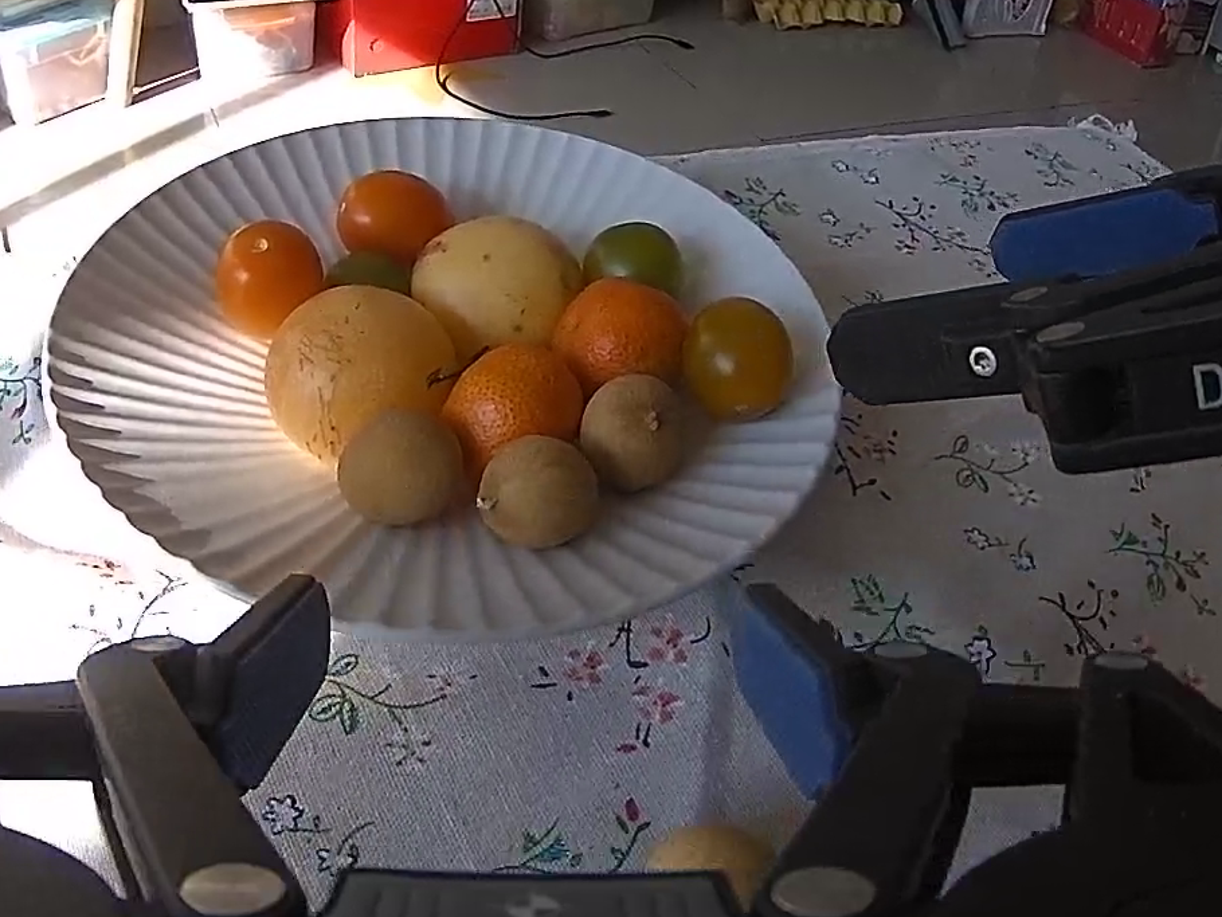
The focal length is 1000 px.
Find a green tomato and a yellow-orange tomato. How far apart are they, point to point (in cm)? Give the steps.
Green tomato: at (631, 258), depth ~ 27.2 cm
Yellow-orange tomato: at (737, 357), depth ~ 23.4 cm
Difference across the image ~ 3.5 cm
Depth difference = 27.2 - 23.4 = 3.8 cm
Straight-line distance = sqrt(difference across the image**2 + depth difference**2) = sqrt(3.5**2 + 3.8**2) = 5.2 cm
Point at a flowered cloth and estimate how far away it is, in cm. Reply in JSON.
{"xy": [1167, 564], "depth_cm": 24.9}
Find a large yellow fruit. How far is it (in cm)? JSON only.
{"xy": [360, 364], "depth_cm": 23.1}
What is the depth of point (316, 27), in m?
1.133
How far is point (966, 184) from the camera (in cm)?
41.2
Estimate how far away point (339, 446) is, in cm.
23.3
